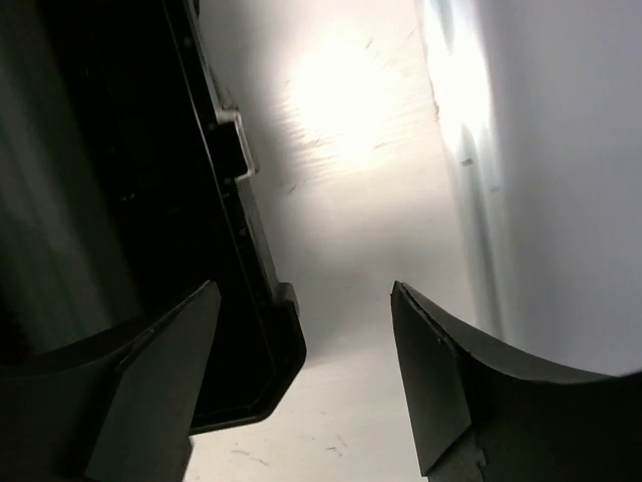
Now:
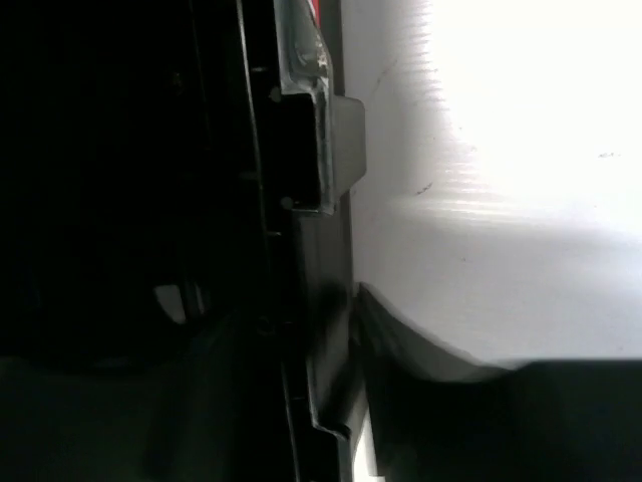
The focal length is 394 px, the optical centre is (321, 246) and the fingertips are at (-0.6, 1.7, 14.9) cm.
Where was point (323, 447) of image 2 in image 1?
[284, 323]
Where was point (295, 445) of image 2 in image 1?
[261, 320]
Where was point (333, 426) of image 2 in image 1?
[283, 300]
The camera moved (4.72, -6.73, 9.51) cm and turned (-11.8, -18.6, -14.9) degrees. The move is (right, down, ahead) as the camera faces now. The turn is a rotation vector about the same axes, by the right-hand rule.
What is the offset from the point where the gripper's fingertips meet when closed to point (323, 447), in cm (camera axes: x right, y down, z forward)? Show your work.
Match in image 1: (284, 323)
Lens distortion: small
Without the rotation = (284, 323) rotated by (11.8, 18.6, 14.9) degrees = (404, 246)
Shift in y = 246 - 447 = -201 px
Pixels from centre = 246 - 246 = 0 px
Depth = (focal length * move down - pixels from centre * move ahead) / shift = (394 * (-6.73) - 0 * 9.51) / (-201) = (-2651.62 - 0) / (-201) = -2651.62 / (-201) = 13.2 cm
Right of the camera = (x - centre x) * depth / focal length = (323 - 321) * 13.2 / 394 = 0.1 cm
Down from the camera = (y - centre y) * depth / focal length = (447 - 246) * 13.2 / 394 = 6.7 cm
From the fingertips = (right, down, depth) - fingertips = (0.1, 6.7, 13.2) - (-0.6, 1.7, 14.9) = (0.7, 5.0, -1.7) cm
Between the fingers? no
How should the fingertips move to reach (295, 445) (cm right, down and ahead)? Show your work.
Match in image 1: (261, 320)
Lens distortion: small
Without the rotation = (261, 320) rotated by (11.8, 18.6, 14.9) degrees = (383, 237)
Shift in y = 237 - 445 = -208 px
Pixels from centre = 237 - 246 = -9 px
Depth = (focal length * move down - pixels from centre * move ahead) / shift = (394 * (-6.73) - (-9) * 9.51) / (-208) = (-2651.62 - (-85.59)) / (-208) = -2566.03 / (-208) = 12.3 cm
Right of the camera = (x - centre x) * depth / focal length = (295 - 321) * 12.3 / 394 = -0.8 cm
Down from the camera = (y - centre y) * depth / focal length = (445 - 246) * 12.3 / 394 = 6.2 cm
From the fingertips = (right, down, depth) - fingertips = (-0.8, 6.2, 12.3) - (-0.6, 1.7, 14.9) = (-0.2, 4.5, -2.6) cm
Between the fingers? no
